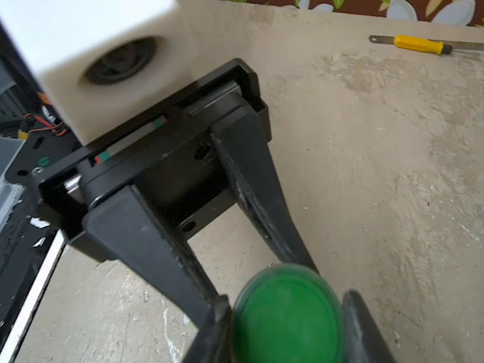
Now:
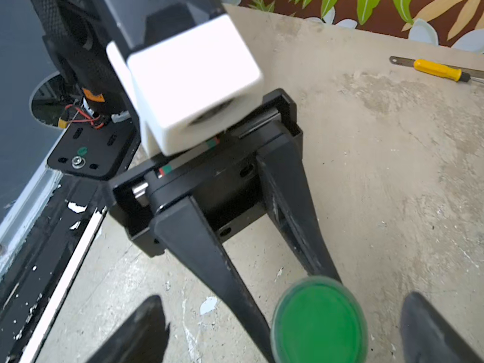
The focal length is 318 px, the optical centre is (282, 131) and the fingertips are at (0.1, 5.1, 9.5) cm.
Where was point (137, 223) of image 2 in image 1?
[75, 225]
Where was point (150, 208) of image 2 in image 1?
[86, 205]
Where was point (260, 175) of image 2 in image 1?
[219, 156]
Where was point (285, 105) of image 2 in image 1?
[244, 76]
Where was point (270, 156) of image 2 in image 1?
[226, 132]
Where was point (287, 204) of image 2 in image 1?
[249, 184]
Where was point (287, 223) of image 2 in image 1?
[252, 207]
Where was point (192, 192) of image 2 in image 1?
[134, 181]
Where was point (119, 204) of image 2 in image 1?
[47, 202]
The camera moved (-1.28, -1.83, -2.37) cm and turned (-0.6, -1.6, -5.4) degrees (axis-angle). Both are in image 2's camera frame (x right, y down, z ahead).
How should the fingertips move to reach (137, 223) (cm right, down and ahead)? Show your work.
Same point in image 1: (75, 225)
Lens distortion: small
Corrected for the turn = (75, 225) rotated by (0.6, 1.6, 5.4) degrees = (80, 201)
Parallax in x = 80 − 137 = -57 px
Pixels from centre = 80 − 282 = -202 px
Depth = (focal length × move right − pixels from centre × move ahead) ÷ parallax = (318 × (-1.28) − (-202) × (-2.37)) ÷ (-57) = (-407.04 − 478.74) ÷ (-57) = -885.78 ÷ (-57) = 15.5 cm
Right of the camera ≈ -7.1 cm
Down from the camera ≈ 4.2 cm
From the fingertips = (right, down, depth) − fingertips = (-7.1, 4.2, 15.5) − (0.1, 5.1, 9.5) = (-7.2, -0.9, 6.0) cm
Between the fingers? no
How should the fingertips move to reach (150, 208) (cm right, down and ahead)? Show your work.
Same point in image 1: (86, 205)
Lens distortion: small
Corrected for the turn = (86, 205) rotated by (0.6, 1.6, 5.4) degrees = (93, 182)
Parallax in x = 93 − 150 = -57 px
Pixels from centre = 93 − 282 = -189 px
Depth = (focal length × move right − pixels from centre × move ahead) ÷ parallax = (318 × (-1.28) − (-189) × (-2.37)) ÷ (-57) = (-407.04 − 447.93) ÷ (-57) = -854.97 ÷ (-57) = 15.0 cm
Right of the camera ≈ -6.2 cm
Down from the camera ≈ 3.4 cm
From the fingertips = (right, down, depth) − fingertips = (-6.2, 3.4, 15.0) − (0.1, 5.1, 9.5) = (-6.3, -1.7, 5.5) cm
Between the fingers? no
